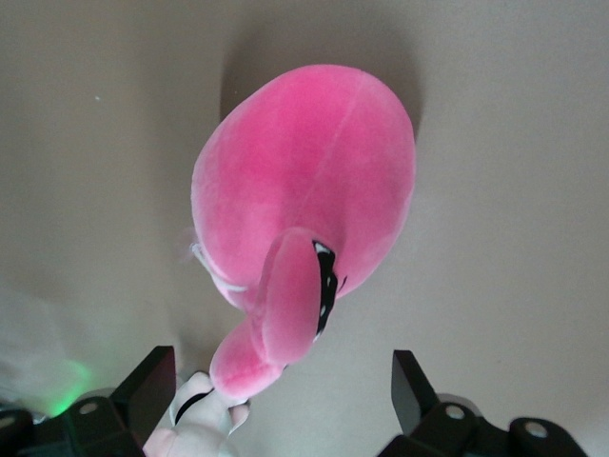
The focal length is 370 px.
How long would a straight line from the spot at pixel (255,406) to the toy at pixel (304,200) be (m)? About 0.48 meters, straight-line.
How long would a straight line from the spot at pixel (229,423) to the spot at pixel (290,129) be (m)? About 0.47 meters, straight-line.
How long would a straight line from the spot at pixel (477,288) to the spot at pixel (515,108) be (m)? About 0.17 meters, straight-line.
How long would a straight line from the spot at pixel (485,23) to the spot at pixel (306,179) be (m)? About 0.16 meters, straight-line.
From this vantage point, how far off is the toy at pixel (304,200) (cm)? About 19 centimeters.
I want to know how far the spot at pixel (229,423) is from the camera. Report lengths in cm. 52 centimeters or so.
